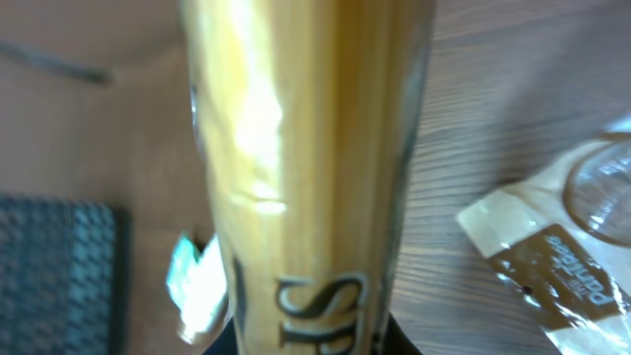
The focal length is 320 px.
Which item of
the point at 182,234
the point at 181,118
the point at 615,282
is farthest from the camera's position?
the point at 181,118

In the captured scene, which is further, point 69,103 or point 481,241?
point 69,103

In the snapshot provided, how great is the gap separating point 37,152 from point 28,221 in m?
0.55

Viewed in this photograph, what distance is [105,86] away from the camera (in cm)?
83.3

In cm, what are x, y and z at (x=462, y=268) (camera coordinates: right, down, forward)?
(14.3, 8.8, 30.3)

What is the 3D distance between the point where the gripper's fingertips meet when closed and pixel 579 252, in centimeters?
25.5

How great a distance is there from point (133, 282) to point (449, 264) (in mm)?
607

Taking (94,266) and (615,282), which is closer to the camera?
(615,282)

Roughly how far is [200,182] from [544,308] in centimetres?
49.1

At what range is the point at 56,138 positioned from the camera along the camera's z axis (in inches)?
37.75

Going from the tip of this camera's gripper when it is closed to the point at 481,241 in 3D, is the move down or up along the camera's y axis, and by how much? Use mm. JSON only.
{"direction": "down", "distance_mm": 25}

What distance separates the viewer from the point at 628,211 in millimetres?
234

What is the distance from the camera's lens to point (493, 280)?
0.943 feet

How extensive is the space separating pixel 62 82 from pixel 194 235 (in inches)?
31.15

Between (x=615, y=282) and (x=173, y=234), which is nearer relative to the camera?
(x=615, y=282)

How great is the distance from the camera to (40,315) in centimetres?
52.7

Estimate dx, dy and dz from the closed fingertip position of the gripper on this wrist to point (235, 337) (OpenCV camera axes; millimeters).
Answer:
(-14, -5, -35)

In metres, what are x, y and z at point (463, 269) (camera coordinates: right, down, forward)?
(0.144, 0.089, 0.303)

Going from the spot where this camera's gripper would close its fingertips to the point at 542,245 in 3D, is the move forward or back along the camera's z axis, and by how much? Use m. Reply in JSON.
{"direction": "forward", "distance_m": 0.162}

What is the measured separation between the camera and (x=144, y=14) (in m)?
0.59

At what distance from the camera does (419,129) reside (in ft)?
1.13

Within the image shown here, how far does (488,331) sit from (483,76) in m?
0.24

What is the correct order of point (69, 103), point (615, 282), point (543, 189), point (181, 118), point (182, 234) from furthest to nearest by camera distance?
point (69, 103)
point (181, 118)
point (182, 234)
point (543, 189)
point (615, 282)

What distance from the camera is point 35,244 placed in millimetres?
530

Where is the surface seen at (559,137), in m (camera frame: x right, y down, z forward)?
(0.213, -0.033, 0.273)

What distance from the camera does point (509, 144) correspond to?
0.29 m

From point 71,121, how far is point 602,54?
46.43 inches
